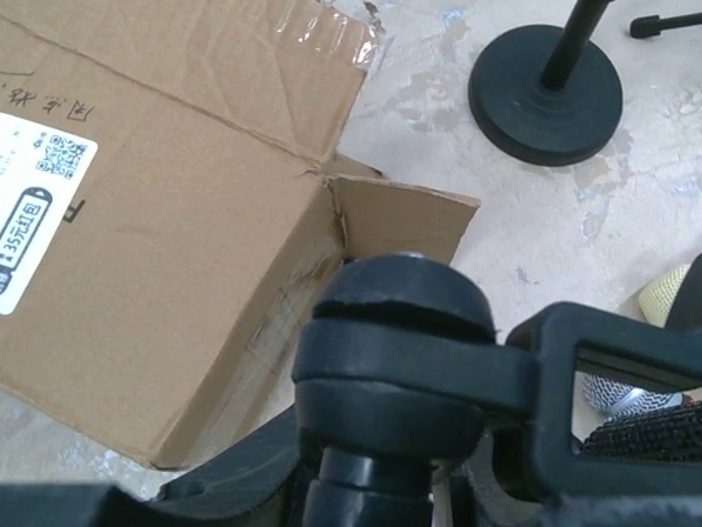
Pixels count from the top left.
**Question:** Find the depth of pixel (x=242, y=524).
(A) 27mm
(B) 52mm
**Answer:** B

**Question:** Length of the straight line joining pixel (x=199, y=200) and pixel (x=352, y=345)?
(A) 263mm
(B) 379mm
(C) 127mm
(D) 182mm
**Answer:** D

**Question:** Looking at this photo, what's the depth of pixel (x=589, y=322)?
(A) 90mm
(B) 133mm
**Answer:** A

**Question:** Roughly how far is pixel (x=589, y=322) from pixel (x=242, y=366) in the actual scene?
(A) 54mm
(B) 194mm
(C) 103mm
**Answer:** B

**Question:** What's the range from the camera to pixel (x=530, y=302)?
(A) 535mm
(B) 172mm
(C) 367mm
(D) 251mm
**Answer:** C

**Question:** Between pixel (x=242, y=366) and pixel (x=352, y=345), which is at greater depth?
(A) pixel (x=242, y=366)
(B) pixel (x=352, y=345)
**Answer:** A

**Question:** how far away is pixel (x=199, y=200) from the camera in this shot
(A) 153mm
(B) 245mm
**Answer:** B

**Question:** Estimate depth: pixel (x=248, y=289).
(A) 235mm
(B) 392mm
**Answer:** A

